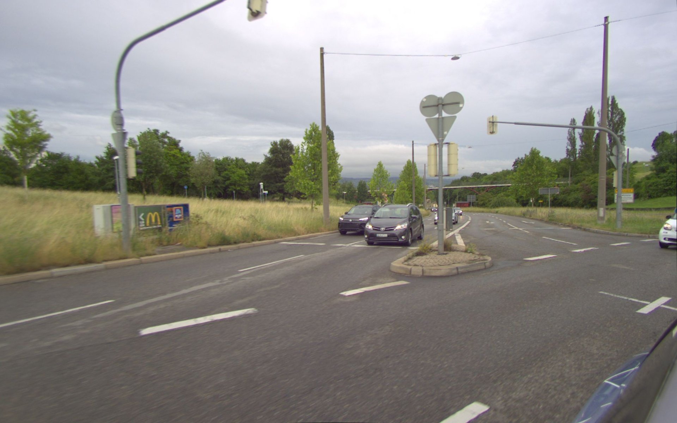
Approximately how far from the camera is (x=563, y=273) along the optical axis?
300 inches

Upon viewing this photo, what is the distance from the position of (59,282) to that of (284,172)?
71.8m

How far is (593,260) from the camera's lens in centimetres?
925

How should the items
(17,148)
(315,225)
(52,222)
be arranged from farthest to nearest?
(17,148) > (315,225) > (52,222)

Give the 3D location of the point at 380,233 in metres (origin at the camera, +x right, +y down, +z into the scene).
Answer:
(1.78, 0.95, 13.23)

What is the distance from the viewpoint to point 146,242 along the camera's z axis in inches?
404

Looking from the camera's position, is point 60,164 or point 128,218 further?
point 60,164

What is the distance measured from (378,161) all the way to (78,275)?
43554mm

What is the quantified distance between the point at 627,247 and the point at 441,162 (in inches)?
311

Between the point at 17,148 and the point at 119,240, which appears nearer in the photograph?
the point at 119,240

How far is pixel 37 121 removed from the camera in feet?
76.9

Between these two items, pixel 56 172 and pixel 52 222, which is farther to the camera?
pixel 56 172

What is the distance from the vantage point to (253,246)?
528 inches

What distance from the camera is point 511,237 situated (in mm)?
15100

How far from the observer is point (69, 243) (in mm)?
8516

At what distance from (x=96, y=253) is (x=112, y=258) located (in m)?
0.39

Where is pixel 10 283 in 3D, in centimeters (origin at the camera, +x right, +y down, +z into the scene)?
(-639, 146, 691)

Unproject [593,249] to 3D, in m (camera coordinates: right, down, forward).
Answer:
(8.53, 1.32, 11.50)

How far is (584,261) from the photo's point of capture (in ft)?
30.2

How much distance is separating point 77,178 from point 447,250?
2455 inches

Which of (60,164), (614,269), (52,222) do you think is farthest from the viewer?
(60,164)

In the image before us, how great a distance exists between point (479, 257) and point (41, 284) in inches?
379

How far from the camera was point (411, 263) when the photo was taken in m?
7.93
